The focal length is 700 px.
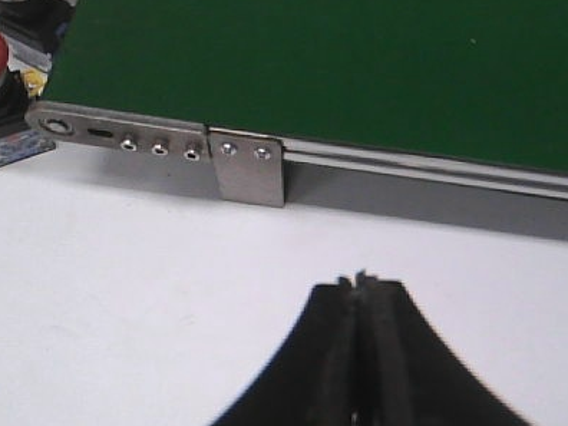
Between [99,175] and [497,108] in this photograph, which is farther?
[99,175]

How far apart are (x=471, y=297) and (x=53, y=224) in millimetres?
216

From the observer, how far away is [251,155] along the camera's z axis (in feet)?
1.075

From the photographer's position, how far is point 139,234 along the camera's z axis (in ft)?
1.220

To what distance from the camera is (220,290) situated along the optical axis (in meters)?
0.359

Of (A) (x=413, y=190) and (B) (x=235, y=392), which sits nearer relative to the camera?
(B) (x=235, y=392)

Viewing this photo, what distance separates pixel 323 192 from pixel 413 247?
5.7 cm

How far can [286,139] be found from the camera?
316 millimetres

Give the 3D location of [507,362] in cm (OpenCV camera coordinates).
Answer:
(10.9, 7.3, 34.1)

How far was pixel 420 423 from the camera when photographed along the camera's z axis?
75mm

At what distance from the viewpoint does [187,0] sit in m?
0.346

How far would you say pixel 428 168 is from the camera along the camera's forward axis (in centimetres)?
31.8

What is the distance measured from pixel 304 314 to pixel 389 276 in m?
0.257

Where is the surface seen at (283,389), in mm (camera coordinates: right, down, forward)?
(0, 21, 86)

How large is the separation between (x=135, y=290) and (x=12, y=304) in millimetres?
57

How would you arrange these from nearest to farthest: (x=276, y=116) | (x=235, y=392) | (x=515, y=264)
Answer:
1. (x=276, y=116)
2. (x=235, y=392)
3. (x=515, y=264)

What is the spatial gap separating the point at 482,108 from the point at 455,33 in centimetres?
4.4

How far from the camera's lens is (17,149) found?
38.1 cm

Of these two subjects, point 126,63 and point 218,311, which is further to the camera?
point 218,311

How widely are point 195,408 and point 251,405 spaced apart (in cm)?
26.6

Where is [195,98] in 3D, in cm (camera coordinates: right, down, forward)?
(-4.0, -5.2, 32.2)

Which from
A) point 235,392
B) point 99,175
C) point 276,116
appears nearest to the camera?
point 276,116

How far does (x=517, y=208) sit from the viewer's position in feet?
1.228
